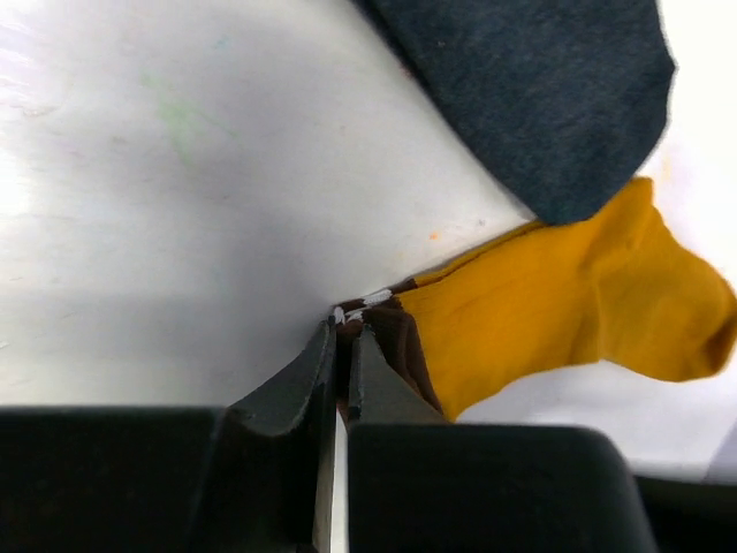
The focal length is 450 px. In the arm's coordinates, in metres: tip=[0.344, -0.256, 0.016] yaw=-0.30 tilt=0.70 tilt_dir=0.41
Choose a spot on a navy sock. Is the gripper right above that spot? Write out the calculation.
Navy sock: pixel (541, 92)
Spot straight below the gripper: (338, 322)
Offset right in the image ≈ 0.073 m
Offset up in the image ≈ 0.073 m
Image right, in the arm's axes = (cos(yaw), sin(yaw)) = (cos(-0.30), sin(-0.30)) = (0.955, -0.296)
Image up, in the arm's axes = (-sin(yaw), cos(yaw)) = (0.296, 0.955)
Move = offset right × image right + offset up × image up = 0.073 × (0.955, -0.296) + 0.073 × (0.296, 0.955) = (0.091, 0.048) m
New position = tip + move = (0.344, -0.256) + (0.091, 0.048) = (0.435, -0.208) m
Distance to move = √(0.091² + 0.048²) = 0.103 m
Lined up (within 0.02 m)? 0.103 ≥ 0.02, so no
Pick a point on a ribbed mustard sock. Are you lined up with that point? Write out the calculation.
Ribbed mustard sock: pixel (553, 311)
Spot straight below the gripper: (338, 322)
Offset right in the image ≈ 0.106 m
Offset up in the image ≈ -0.022 m, ignoring height (the point only appears above the landing spot because of the viewpoint)
Image right, in the arm's axes = (cos(yaw), sin(yaw)) = (cos(-0.30), sin(-0.30)) = (0.955, -0.296)
Image up, in the arm's axes = (-sin(yaw), cos(yaw)) = (0.296, 0.955)
Move = offset right × image right + offset up × image up = 0.106 × (0.955, -0.296) + (-0.022) × (0.296, 0.955) = (0.095, -0.052) m
New position = tip + move = (0.344, -0.256) + (0.095, -0.052) = (0.439, -0.308) m
Distance to move = √(0.095² + (-0.052)²) = 0.108 m
Lined up (within 0.02 m)? 0.108 ≥ 0.02, so no
